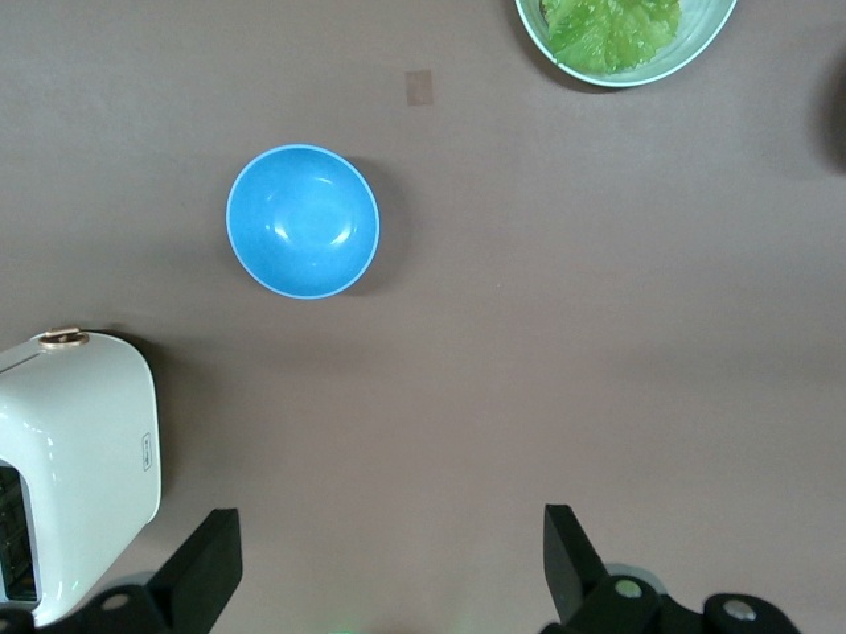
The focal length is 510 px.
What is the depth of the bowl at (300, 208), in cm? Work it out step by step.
True span: about 13.4 cm
Edges: (302, 144), (302, 297)
Span in pixels = 297 - 144 = 153 px
Depth = focal length * true span / span in pixels = 510 * 13.4 / 153 = 44.7 cm
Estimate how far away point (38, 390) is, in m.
0.406
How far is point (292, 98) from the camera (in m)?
0.473
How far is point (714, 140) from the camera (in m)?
0.483
